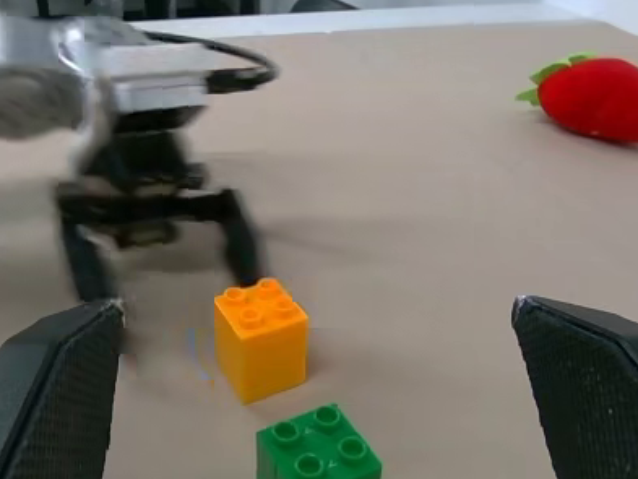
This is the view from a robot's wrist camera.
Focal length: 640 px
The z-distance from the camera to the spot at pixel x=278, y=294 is 272mm.
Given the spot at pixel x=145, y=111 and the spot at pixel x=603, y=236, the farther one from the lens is the spot at pixel x=603, y=236.
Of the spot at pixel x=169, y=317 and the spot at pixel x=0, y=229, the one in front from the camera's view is the spot at pixel x=169, y=317.
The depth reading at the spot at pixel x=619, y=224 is 415mm.
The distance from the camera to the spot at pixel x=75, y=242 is 303mm.
